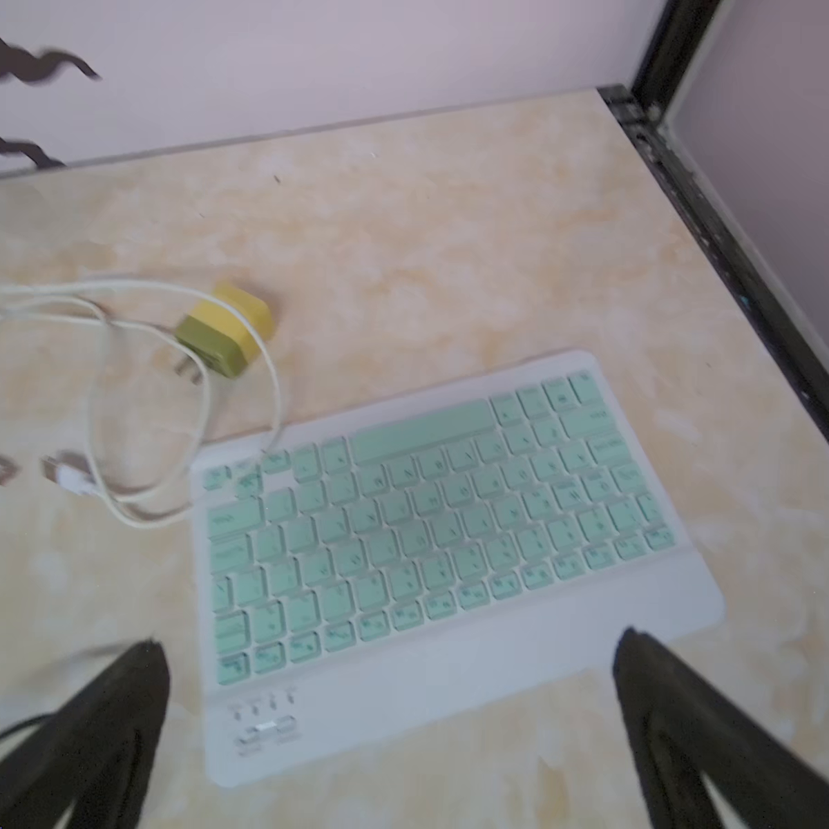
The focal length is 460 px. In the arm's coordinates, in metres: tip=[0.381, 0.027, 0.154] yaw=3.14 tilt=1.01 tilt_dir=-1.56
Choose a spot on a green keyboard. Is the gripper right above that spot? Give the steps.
Green keyboard: pixel (430, 532)
Where the gripper would land: (397, 683)
Offset right in the picture ≈ 0.018 m
Offset up in the picture ≈ 0.066 m
Picture right, in the arm's axes = (cos(yaw), sin(yaw)) = (cos(3.14), sin(3.14)) = (-1.000, 0.002)
Picture up, in the arm's axes = (-sin(yaw), cos(yaw)) = (-0.002, -1.000)
Move = offset right * picture right + offset up * picture up = 0.018 * (-1.000, 0.002) + 0.066 * (-0.002, -1.000) = (-0.018, -0.066) m
Target = tip + move = (0.381, 0.027) + (-0.018, -0.066) = (0.363, -0.039) m
Length of the move = sqrt((-0.018)^2 + (-0.066)^2) = 0.068 m
Lined up (within 0.02 m)? 0.068 >= 0.02, so no
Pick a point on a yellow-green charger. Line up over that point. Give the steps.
Yellow-green charger: pixel (226, 338)
Where the gripper would land: (397, 683)
Offset right in the picture ≈ -0.103 m
Offset up in the picture ≈ 0.169 m
Picture right, in the arm's axes = (cos(yaw), sin(yaw)) = (cos(3.14), sin(3.14)) = (-1.000, 0.002)
Picture up, in the arm's axes = (-sin(yaw), cos(yaw)) = (-0.002, -1.000)
Move = offset right * picture right + offset up * picture up = -0.103 * (-1.000, 0.002) + 0.169 * (-0.002, -1.000) = (0.103, -0.169) m
Target = tip + move = (0.381, 0.027) + (0.103, -0.169) = (0.484, -0.142) m
Length of the move = sqrt(0.103^2 + (-0.169)^2) = 0.198 m
Lined up before moving (within 0.02 m)? 0.198 >= 0.02, so no
